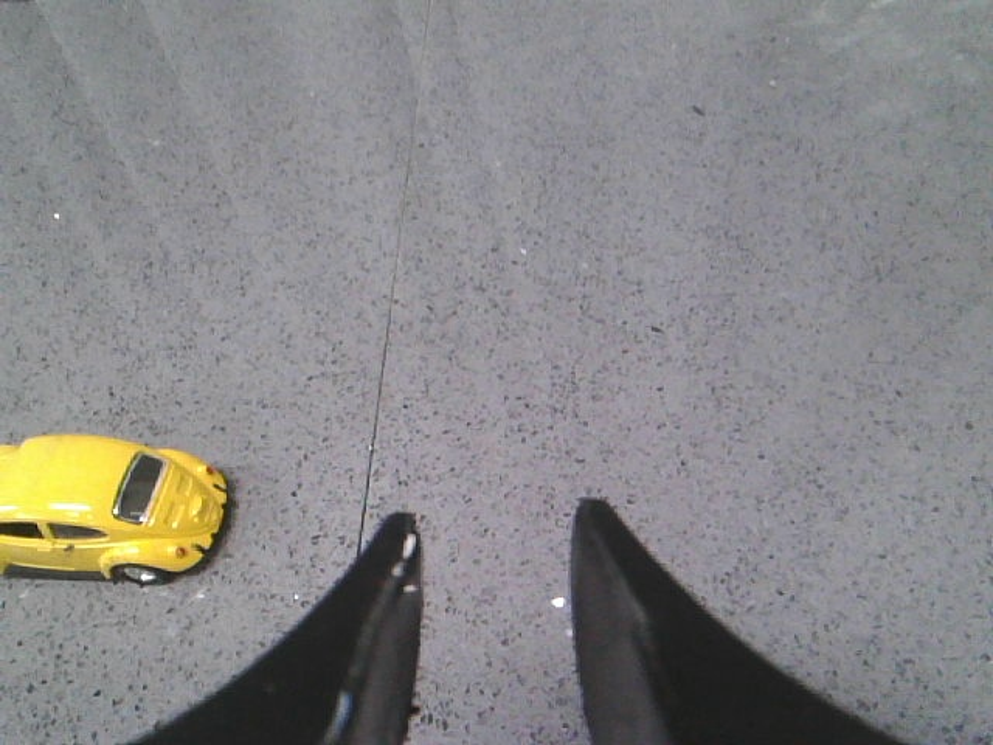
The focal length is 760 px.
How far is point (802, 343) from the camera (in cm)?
33.5
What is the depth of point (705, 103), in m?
0.46
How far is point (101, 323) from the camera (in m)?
0.37
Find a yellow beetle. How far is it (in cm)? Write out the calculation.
Position in the image: (95, 505)
Endpoints: (105, 576), (116, 440)
Size in the image = sqrt((116 - 105)^2 + (576 - 440)^2) = 136 px
Physical size: about 4.8 cm
Depth = focal length * physical size / size in the image = 760 * 4.8 / 136 = 26.8 cm
